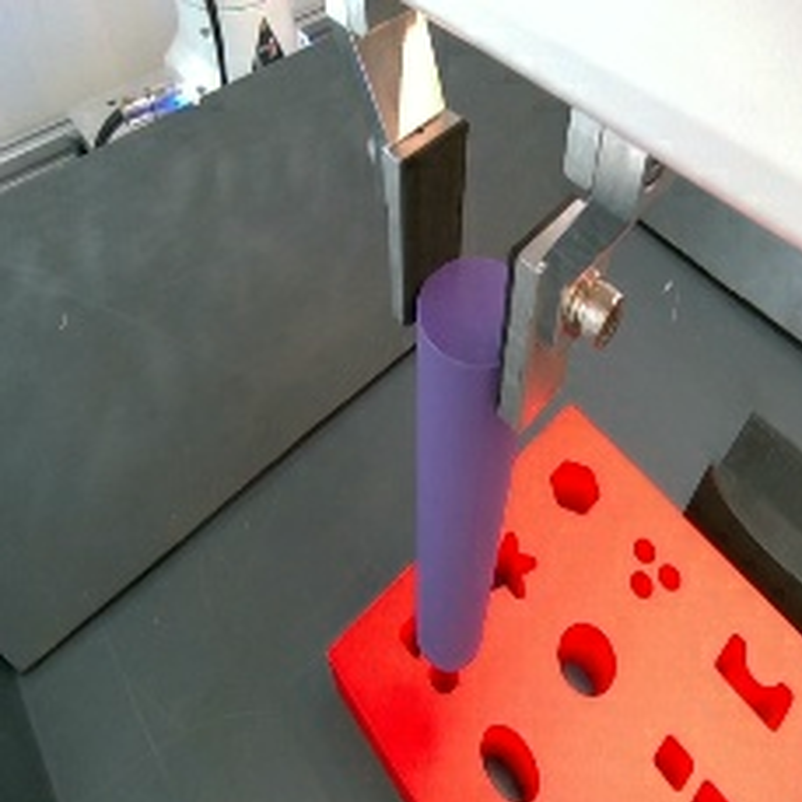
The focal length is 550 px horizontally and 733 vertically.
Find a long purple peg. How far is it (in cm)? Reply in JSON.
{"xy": [450, 492], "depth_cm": 18.0}
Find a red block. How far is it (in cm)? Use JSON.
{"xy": [408, 709], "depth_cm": 31.4}
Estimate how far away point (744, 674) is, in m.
0.33
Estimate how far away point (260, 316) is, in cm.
43.0
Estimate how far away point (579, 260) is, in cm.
11.5
